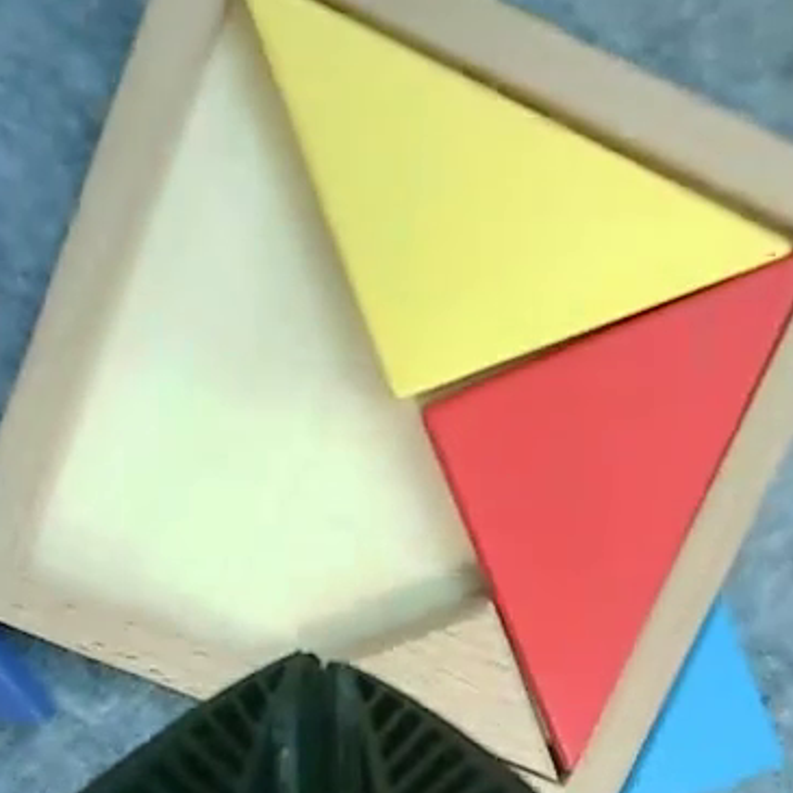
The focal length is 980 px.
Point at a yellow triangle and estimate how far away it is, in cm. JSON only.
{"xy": [496, 237], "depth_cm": 15.5}
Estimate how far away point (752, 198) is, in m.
0.16
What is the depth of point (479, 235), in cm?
15.5
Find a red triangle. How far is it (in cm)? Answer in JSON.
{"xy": [583, 455], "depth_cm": 16.2}
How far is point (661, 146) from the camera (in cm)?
15.4
